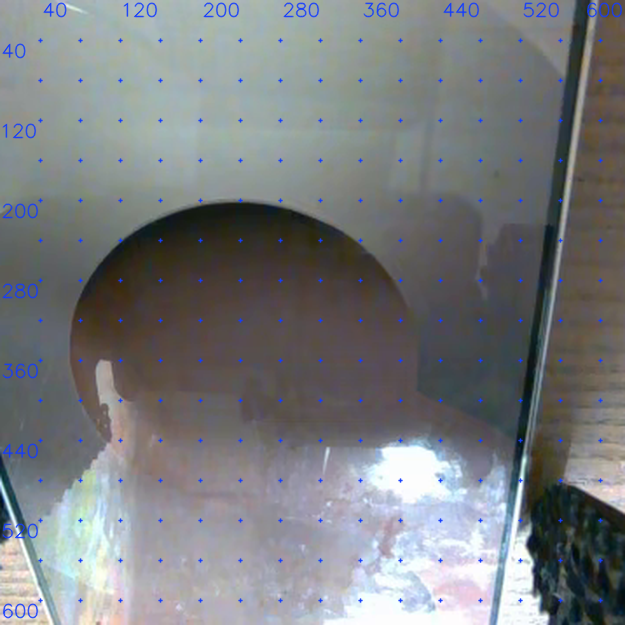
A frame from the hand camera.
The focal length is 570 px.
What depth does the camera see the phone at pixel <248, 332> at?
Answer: Approximately 7.2 centimeters.
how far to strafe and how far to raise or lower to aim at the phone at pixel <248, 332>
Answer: Left 0.1 centimeters and up 3.9 centimeters.
